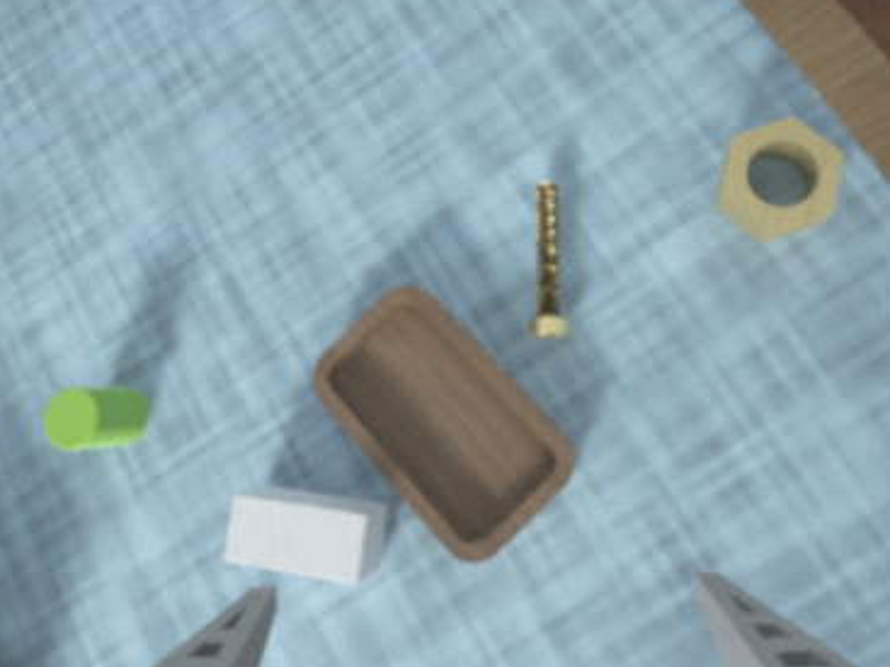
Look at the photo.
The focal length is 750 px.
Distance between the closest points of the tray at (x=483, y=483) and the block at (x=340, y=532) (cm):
0.8
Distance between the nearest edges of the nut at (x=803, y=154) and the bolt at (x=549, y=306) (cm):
5.0
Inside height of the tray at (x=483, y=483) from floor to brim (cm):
0.8
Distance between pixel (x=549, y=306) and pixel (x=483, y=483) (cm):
6.0
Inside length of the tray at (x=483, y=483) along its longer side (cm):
7.3
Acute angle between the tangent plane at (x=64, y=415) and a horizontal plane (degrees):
0
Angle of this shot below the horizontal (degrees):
77
